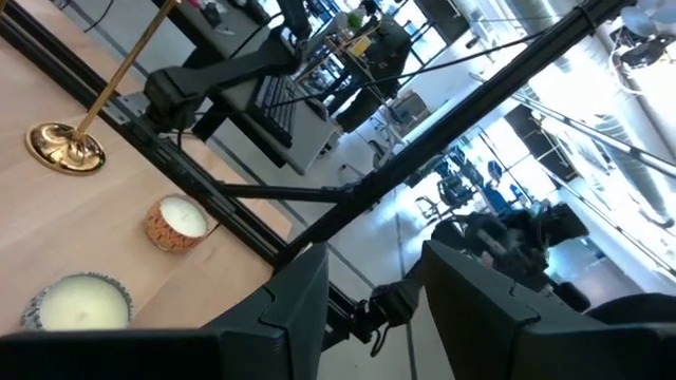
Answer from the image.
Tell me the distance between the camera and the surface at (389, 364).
Roughly 2.38 meters from the viewpoint.

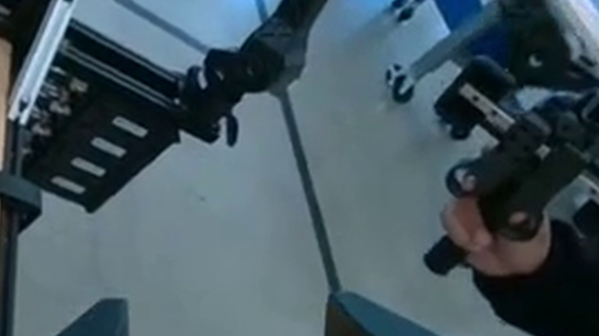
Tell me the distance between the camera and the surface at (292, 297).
Roughly 2.46 meters from the viewpoint.

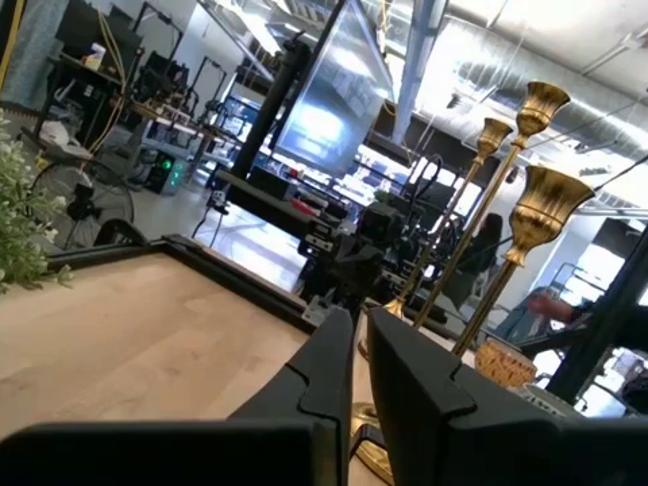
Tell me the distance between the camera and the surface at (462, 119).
Roughly 4.76 meters from the viewpoint.

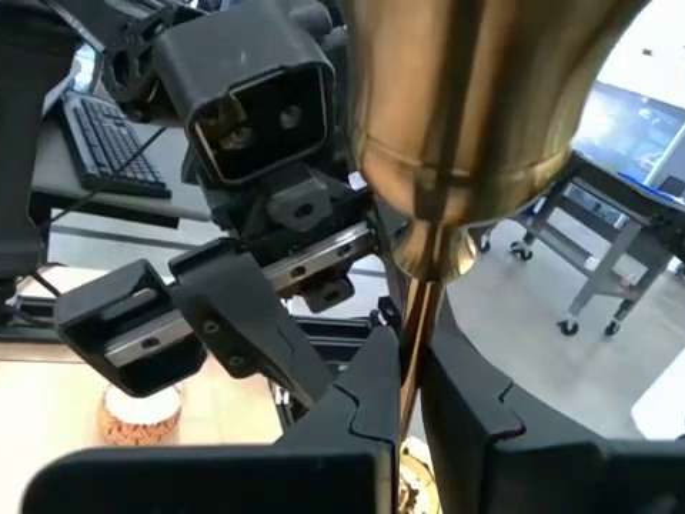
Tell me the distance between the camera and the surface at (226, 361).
Roughly 0.17 meters from the viewpoint.

